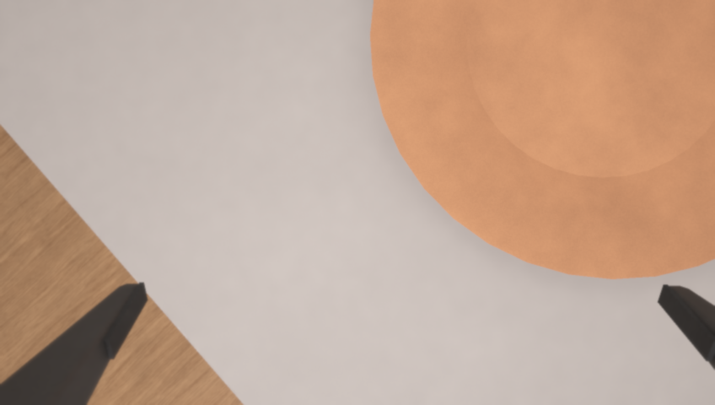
range pixel column 640, row 175 to the plate at pixel column 559, row 125: 5 centimetres
camera-to-plate at pixel column 559, row 125 distance: 29 centimetres
3D dist pixel column 533, row 339 to pixel column 589, row 26: 18 centimetres
pixel column 473, row 222 z-depth: 28 centimetres
